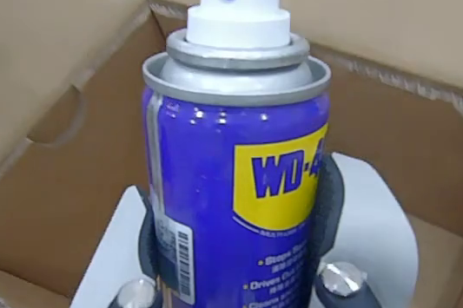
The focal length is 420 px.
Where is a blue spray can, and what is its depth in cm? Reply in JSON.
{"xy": [234, 98], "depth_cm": 8.0}
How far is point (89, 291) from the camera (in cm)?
9.6
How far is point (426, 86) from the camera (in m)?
0.222
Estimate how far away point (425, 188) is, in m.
0.305
